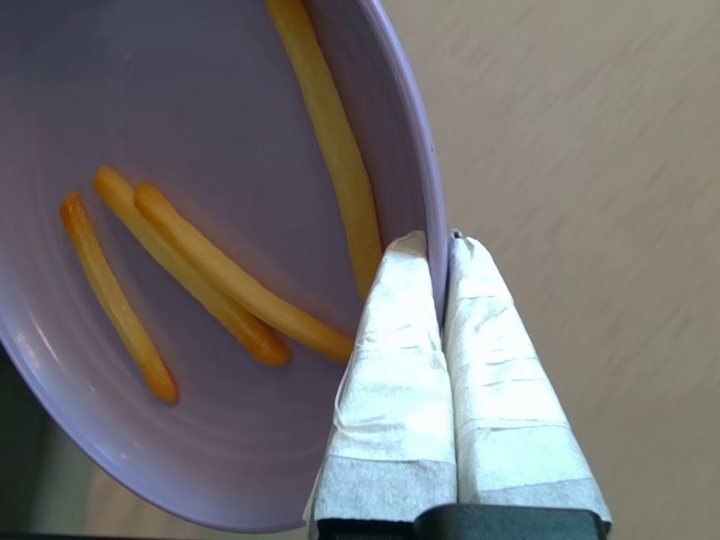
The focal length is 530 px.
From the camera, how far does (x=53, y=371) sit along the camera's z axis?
0.623 ft

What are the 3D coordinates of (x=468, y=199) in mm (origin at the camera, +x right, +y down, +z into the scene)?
(45, -29, 218)

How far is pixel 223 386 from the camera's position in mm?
180

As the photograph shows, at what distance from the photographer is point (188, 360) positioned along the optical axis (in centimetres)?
18.7

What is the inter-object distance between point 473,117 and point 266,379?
0.429 feet

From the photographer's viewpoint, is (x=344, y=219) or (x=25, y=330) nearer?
(x=344, y=219)

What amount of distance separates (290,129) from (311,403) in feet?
0.268

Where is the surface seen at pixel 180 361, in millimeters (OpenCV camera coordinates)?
(-62, 32, 188)

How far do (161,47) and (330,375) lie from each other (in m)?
0.112

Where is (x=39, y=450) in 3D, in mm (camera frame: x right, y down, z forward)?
(-219, 123, 368)

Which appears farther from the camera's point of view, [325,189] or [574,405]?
[574,405]

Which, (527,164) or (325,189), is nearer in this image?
(325,189)

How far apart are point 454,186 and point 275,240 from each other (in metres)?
0.090

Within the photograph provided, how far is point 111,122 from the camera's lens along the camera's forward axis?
179 mm

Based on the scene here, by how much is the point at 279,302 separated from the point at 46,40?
0.111 metres

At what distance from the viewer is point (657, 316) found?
7.52 inches

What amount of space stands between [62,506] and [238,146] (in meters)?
0.338

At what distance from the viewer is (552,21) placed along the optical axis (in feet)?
0.652

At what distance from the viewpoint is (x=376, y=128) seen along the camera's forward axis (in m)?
0.134

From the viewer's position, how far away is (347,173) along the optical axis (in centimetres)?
14.3

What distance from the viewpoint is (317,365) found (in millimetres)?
163
